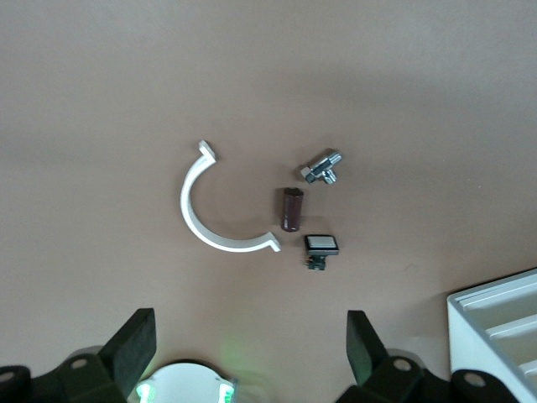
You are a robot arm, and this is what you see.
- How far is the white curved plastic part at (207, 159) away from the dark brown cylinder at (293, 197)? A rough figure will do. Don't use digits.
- five inches
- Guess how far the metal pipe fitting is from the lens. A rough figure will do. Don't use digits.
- eighteen inches
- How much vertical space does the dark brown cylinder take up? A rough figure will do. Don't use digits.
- one inch
